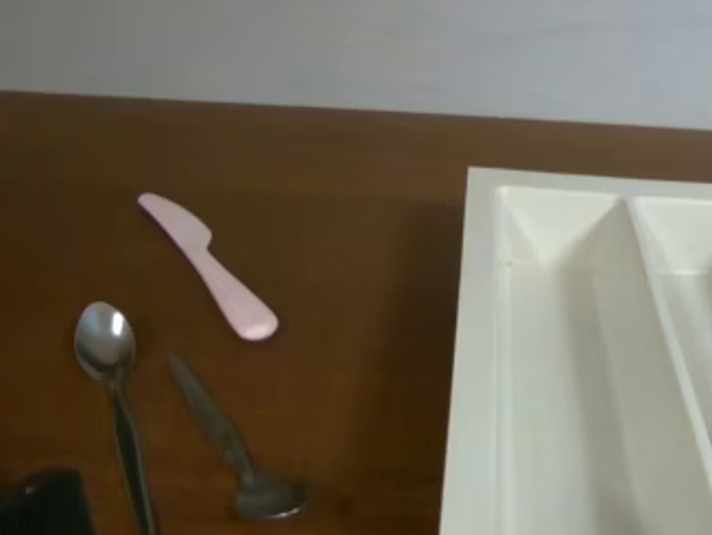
the metal spoon seen at (105, 339) distance from fingertips: 298 millimetres
required lateral move for the metal utensil handle seen at (202, 405): left
TCP to the metal utensil handle seen at (202, 405) along tool axis: 194 millimetres
